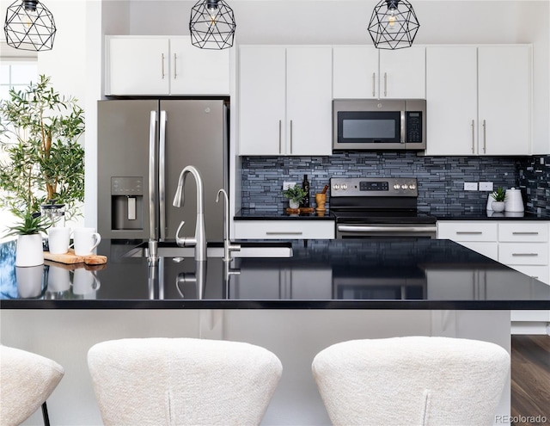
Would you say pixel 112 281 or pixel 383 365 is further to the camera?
pixel 112 281

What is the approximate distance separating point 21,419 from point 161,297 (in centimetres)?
49

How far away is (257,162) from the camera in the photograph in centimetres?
475

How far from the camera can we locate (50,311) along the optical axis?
194 centimetres

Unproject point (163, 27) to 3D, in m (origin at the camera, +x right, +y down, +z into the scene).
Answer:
(-0.95, -1.58, 4.73)

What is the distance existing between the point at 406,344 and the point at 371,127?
3.20m

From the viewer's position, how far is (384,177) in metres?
4.70

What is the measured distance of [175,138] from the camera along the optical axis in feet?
12.5

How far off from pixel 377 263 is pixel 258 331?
20.6 inches

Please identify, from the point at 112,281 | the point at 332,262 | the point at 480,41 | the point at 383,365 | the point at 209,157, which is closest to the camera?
the point at 383,365

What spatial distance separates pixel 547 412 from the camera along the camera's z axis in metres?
2.72

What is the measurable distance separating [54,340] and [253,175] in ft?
9.76

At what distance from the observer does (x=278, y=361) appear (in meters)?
1.34

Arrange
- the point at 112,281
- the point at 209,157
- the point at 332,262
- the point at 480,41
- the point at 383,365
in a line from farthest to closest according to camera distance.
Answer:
the point at 480,41 → the point at 209,157 → the point at 332,262 → the point at 112,281 → the point at 383,365

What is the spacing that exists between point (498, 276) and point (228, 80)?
273 centimetres

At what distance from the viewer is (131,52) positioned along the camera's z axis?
4055 mm

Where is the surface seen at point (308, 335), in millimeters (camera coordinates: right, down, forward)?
(120, 430, 1951)

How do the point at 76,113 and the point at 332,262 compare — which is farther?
the point at 76,113

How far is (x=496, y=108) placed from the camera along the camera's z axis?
4301mm

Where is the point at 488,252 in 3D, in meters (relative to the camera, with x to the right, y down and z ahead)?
(1.58, 0.29, 4.10)

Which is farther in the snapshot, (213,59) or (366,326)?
(213,59)

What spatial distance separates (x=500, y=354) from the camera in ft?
4.22

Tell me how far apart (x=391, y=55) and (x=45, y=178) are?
9.33ft
